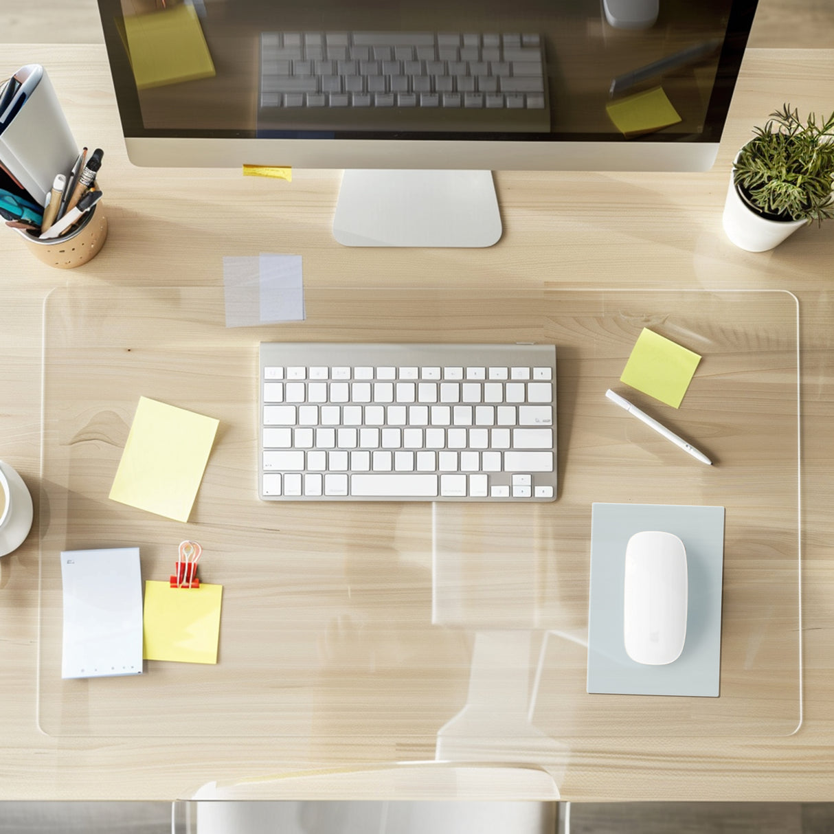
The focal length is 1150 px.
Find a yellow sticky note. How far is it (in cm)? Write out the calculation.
Pixel: (163, 459)
Opposite edges: (148, 510), (180, 409)
Size in pixels = √((180 - 148)² + (510 - 409)²) = 106 px
Actual size ≈ 10.0 cm
Distance = focal length · actual size / size in pixels = 1150 · 10.0 / 106 = 108.5 cm
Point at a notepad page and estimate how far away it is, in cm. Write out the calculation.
Pixel: (101, 612)
Opposite edges: (101, 675), (102, 549)
Size in pixels = √((102 - 101)² + (675 - 549)²) = 126 px
Actual size ≈ 11.6 cm
Distance = focal length · actual size / size in pixels = 1150 · 11.6 / 126 = 105.9 cm
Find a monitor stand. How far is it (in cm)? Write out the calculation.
Pixel: (418, 209)
Opposite edges: (336, 207), (498, 211)
Size in pixels = √((498 - 336)² + (211 - 207)²) = 162 px
Actual size ≈ 15.6 cm
Distance = focal length · actual size / size in pixels = 1150 · 15.6 / 162 = 110.7 cm
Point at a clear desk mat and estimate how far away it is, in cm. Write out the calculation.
Pixel: (423, 567)
Opposite edges: (43, 532), (796, 514)
Size in pixels = √((796 - 43)² + (532 - 514)²) = 753 px
Actual size ≈ 70.2 cm
Distance = focal length · actual size / size in pixels = 1150 · 70.2 / 753 = 107.2 cm
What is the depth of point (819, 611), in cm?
107.0
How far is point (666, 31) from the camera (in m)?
0.959
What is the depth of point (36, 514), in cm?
107.0
